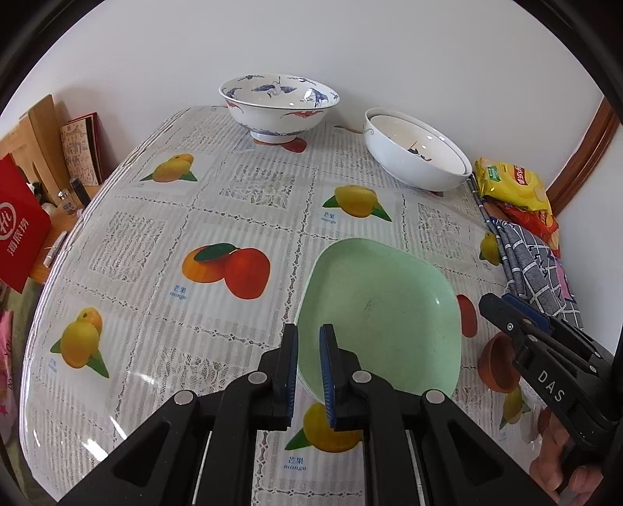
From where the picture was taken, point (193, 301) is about 18.9 centimeters away.
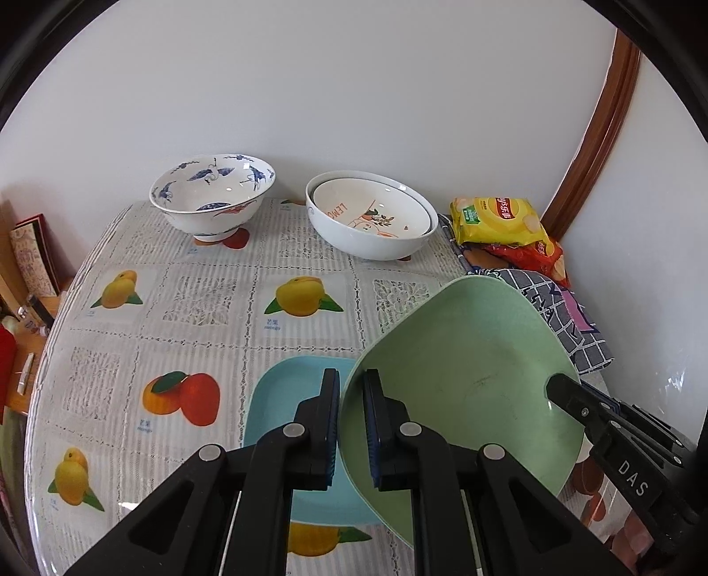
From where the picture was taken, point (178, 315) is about 26.1 centimeters away.
